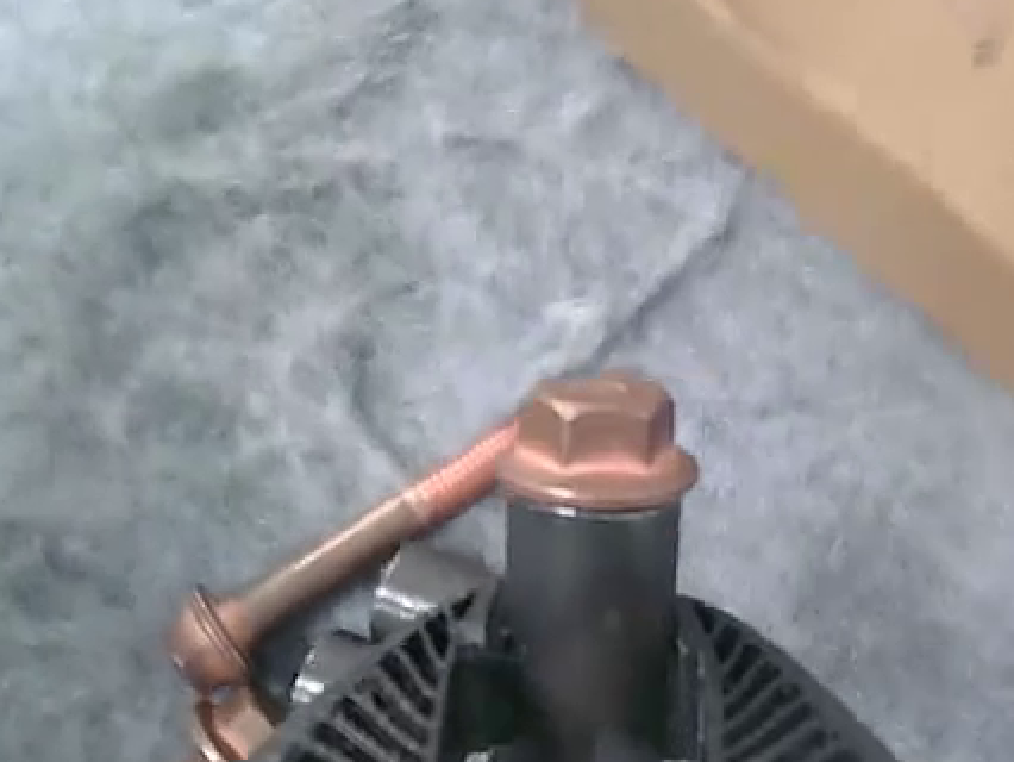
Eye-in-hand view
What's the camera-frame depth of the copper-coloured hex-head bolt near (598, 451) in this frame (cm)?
Its depth is about 11.1cm.
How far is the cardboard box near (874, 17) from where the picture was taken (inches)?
About 9.2in.
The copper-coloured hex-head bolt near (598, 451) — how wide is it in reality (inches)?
I'd say 0.7in.
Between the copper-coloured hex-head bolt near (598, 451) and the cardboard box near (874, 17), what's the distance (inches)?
roughly 6.4in
